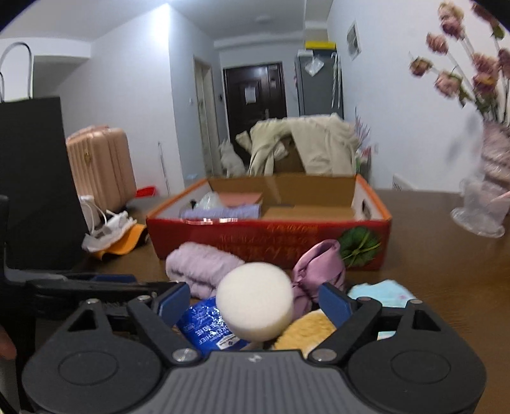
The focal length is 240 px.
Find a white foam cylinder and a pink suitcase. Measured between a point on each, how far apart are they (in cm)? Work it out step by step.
White foam cylinder: at (254, 296), depth ≈ 16.7 cm
Pink suitcase: at (98, 151), depth ≈ 45.9 cm
Difference in the image plane ≈ 45.1 cm
Depth difference = 45.9 - 16.7 = 29.2 cm
Distance = √(difference in the image plane² + depth difference²) = √(45.1² + 29.2²) = 53.7 cm
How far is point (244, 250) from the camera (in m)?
0.30
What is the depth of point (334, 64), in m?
2.24
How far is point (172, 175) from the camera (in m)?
2.72
